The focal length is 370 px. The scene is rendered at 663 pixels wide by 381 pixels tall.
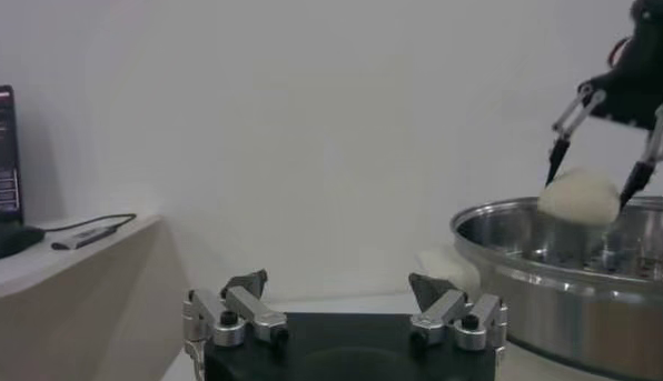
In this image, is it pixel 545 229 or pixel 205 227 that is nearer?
pixel 545 229

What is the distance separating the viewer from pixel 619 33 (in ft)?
2.030

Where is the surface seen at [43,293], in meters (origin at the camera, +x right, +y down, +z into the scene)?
(-0.598, 0.214, 0.742)

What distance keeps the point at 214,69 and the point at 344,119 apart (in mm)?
253

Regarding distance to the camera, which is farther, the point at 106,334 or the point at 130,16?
the point at 106,334

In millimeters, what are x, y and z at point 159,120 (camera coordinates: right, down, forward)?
(-322, -131, 676)

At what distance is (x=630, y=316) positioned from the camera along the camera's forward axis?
9.29 inches

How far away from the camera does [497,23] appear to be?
62.7cm

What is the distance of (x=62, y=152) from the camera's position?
691 millimetres

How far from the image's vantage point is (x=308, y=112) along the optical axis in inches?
26.17

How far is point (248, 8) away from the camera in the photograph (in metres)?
0.639

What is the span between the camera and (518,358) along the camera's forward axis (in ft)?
0.979

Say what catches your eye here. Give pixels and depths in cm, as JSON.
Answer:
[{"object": "steamer", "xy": [569, 277], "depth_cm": 25.4}]

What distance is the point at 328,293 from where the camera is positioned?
72.8 cm

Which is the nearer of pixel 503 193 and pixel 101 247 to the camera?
pixel 101 247

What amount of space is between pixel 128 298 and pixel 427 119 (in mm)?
693

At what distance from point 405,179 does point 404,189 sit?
1.9cm

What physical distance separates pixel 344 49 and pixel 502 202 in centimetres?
37.1
